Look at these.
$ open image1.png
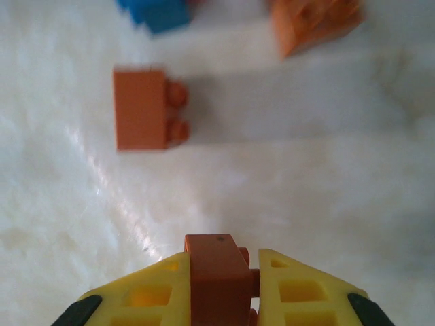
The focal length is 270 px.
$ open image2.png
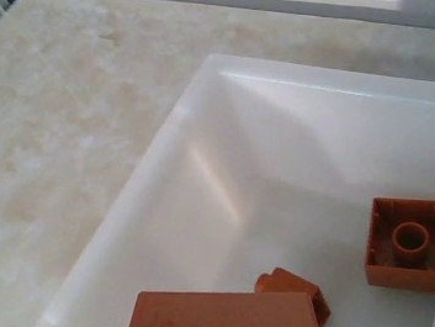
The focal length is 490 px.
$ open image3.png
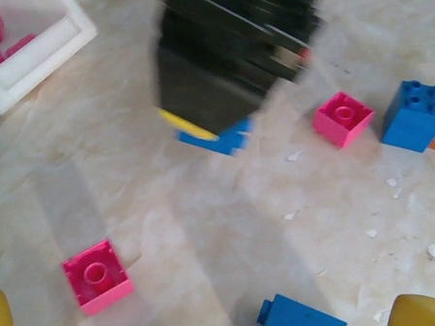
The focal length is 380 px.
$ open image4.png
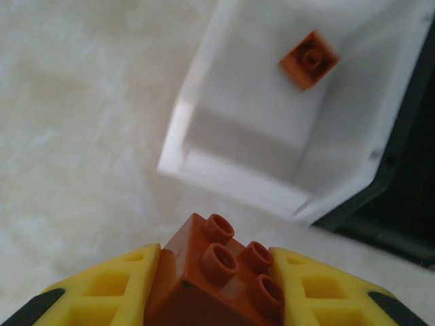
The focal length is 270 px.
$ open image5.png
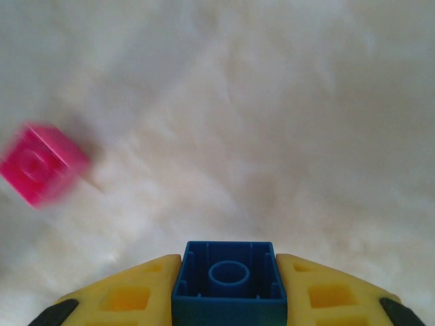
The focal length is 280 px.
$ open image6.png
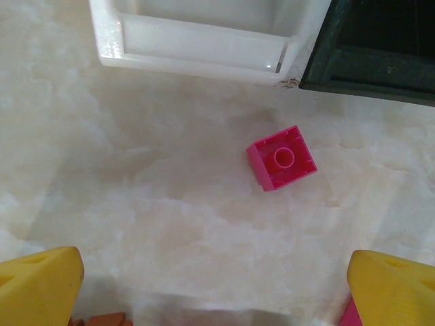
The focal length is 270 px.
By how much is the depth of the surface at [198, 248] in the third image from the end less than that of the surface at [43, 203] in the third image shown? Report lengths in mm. 200 mm
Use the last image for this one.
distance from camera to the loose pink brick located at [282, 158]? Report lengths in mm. 170 mm
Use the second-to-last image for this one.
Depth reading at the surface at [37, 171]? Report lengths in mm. 143 mm
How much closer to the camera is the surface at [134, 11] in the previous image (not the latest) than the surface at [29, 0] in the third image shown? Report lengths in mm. 199 mm
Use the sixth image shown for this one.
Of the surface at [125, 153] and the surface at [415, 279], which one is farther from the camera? the surface at [125, 153]
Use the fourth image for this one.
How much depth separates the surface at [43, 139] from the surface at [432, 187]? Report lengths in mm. 37 mm
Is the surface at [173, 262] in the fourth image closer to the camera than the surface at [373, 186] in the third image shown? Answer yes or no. yes
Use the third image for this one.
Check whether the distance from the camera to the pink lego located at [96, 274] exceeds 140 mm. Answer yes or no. yes
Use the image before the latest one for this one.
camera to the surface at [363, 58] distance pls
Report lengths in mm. 135 mm
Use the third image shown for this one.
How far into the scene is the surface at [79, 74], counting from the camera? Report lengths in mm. 355 mm
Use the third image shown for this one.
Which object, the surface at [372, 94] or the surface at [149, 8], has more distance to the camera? the surface at [149, 8]
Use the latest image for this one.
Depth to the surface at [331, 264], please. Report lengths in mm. 181 mm
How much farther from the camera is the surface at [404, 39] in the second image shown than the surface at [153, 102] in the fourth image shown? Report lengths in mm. 65 mm
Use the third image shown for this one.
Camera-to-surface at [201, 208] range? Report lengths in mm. 271 mm
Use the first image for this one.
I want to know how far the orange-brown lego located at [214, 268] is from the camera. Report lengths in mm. 78 mm
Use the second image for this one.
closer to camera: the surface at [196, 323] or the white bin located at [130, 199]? the surface at [196, 323]
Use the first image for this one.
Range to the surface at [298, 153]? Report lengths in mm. 131 mm
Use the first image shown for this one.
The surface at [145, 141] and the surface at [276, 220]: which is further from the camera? the surface at [276, 220]
